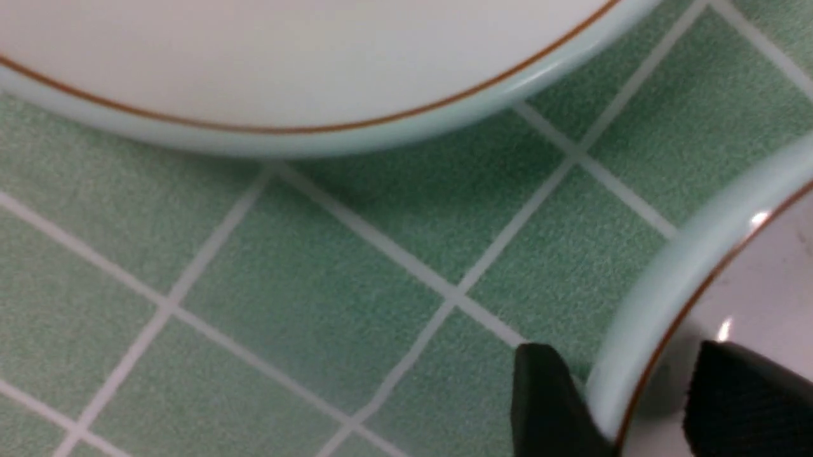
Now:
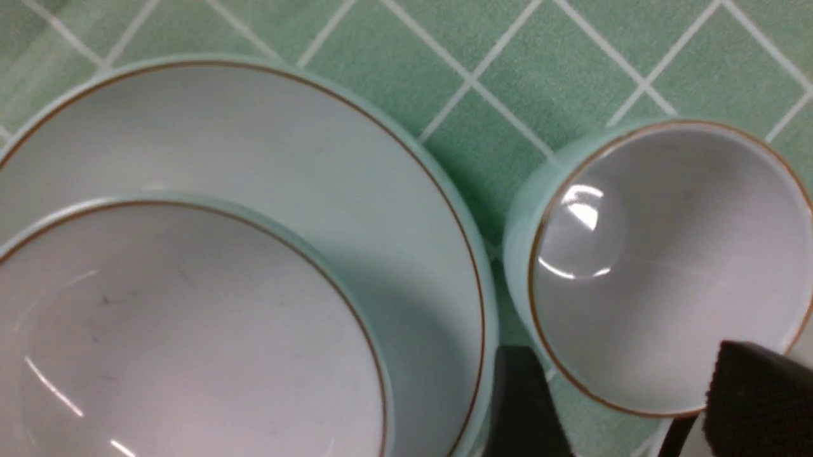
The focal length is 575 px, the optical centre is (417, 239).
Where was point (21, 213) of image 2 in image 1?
out of view
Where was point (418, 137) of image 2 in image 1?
out of view
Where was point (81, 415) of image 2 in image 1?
out of view
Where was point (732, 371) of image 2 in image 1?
on the gripper
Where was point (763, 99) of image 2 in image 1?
out of view
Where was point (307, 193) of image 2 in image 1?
out of view
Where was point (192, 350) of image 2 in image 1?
out of view
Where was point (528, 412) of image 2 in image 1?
on the gripper
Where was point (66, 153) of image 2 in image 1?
out of view
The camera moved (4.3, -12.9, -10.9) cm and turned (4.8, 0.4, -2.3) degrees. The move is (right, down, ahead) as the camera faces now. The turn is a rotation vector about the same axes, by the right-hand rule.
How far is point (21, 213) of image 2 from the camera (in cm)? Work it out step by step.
Match in image 1: out of view, so can't triangulate
Depth by eye ≈ 18.6 cm
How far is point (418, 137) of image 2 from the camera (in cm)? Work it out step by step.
Match in image 1: out of view, so can't triangulate
Depth by eye ≈ 20.0 cm
